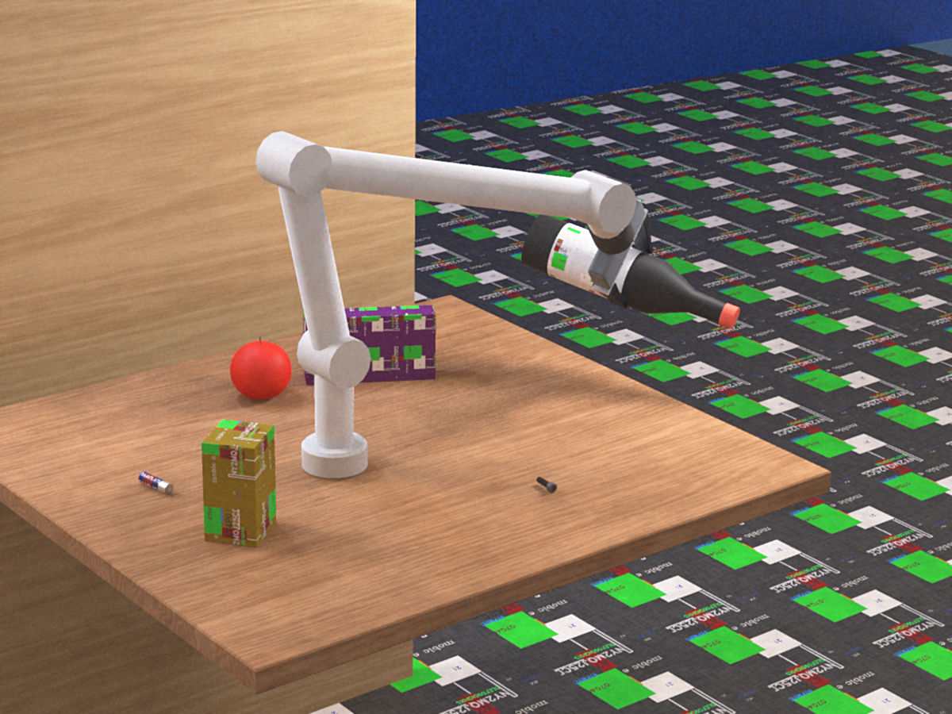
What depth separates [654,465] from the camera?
2.861 m

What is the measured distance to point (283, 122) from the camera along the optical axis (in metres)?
3.276

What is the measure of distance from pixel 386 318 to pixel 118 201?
1.354ft

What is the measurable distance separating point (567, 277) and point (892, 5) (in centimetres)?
495.5

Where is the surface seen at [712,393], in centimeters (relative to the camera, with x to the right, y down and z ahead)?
(50.8, 7.8, 492.4)

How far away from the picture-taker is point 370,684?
146.39 inches

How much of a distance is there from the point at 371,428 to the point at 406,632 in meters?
0.520

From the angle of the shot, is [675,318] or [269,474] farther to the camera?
[675,318]

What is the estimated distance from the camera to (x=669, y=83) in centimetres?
733.1

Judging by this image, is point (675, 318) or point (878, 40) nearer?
point (675, 318)

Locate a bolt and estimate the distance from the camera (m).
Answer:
[547, 485], 2.778 m

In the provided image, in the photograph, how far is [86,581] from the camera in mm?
3306

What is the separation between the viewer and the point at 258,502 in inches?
103.09

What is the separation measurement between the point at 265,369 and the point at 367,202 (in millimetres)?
498

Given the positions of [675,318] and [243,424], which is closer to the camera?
[243,424]

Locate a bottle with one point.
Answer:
[633,280]

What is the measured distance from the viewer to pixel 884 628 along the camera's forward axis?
3946mm

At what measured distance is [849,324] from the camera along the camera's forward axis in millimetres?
5322

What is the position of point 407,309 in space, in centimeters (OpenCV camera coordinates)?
(-9.3, -6.5, 309.5)
